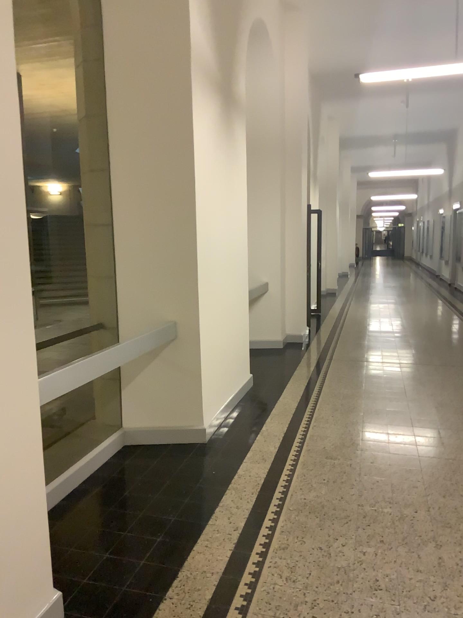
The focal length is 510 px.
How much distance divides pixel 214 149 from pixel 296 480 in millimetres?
2661

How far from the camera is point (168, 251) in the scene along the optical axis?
151 inches

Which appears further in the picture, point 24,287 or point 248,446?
point 248,446

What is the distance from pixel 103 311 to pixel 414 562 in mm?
2682

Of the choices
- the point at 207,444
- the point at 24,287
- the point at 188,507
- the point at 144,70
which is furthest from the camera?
the point at 207,444

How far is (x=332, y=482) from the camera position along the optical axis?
3258 mm

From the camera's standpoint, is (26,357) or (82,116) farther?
(82,116)

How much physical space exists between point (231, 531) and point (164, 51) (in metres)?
3.16

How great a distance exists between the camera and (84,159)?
381cm

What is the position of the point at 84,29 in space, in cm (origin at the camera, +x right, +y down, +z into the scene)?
(-107, -200, 374)

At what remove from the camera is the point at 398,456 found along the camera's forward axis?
3619 millimetres

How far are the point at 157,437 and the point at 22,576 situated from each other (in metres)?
2.01

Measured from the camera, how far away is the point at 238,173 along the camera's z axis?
16.4 feet

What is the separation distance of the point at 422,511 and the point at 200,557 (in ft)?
4.25

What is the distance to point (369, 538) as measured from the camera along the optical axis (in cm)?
266

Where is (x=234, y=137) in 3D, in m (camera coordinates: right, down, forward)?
(0.03, -1.57, 4.87)

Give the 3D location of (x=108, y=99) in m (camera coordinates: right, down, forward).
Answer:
(-0.88, -1.46, 3.67)

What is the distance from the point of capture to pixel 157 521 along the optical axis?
2836mm

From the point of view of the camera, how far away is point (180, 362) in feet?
13.0

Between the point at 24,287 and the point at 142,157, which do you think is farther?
the point at 142,157

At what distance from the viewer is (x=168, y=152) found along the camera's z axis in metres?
3.73

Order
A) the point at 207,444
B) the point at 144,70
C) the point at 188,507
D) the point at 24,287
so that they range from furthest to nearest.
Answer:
the point at 207,444 → the point at 144,70 → the point at 188,507 → the point at 24,287

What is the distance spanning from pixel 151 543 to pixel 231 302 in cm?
263
